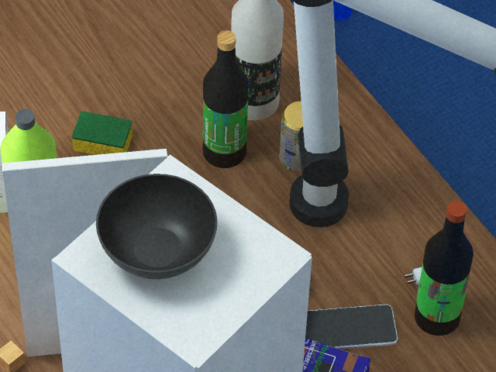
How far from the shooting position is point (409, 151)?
11.141 feet

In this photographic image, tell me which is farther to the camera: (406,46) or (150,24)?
(406,46)

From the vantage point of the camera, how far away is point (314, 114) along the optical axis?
10.103 ft

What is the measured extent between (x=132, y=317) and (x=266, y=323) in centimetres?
19.1

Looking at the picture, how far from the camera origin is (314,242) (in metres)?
3.275

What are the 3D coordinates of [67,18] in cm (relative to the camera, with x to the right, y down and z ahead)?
(-33.2, -30.8, 356.4)

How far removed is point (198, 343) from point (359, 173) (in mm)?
873

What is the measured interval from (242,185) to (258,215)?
6.8 centimetres

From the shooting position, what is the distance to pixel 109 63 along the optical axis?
3.501 meters

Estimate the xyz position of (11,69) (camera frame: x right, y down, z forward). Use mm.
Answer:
(-426, -210, 3488)

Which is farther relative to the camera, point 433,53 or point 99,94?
point 433,53

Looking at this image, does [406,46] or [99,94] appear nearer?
[99,94]

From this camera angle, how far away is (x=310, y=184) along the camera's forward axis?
3.203 meters

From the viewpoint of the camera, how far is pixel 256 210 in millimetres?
3313

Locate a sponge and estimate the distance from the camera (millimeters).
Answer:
[101, 134], 3353 millimeters

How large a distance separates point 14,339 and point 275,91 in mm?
644

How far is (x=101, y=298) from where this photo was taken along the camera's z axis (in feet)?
8.548

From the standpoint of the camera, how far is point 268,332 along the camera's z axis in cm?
267.8
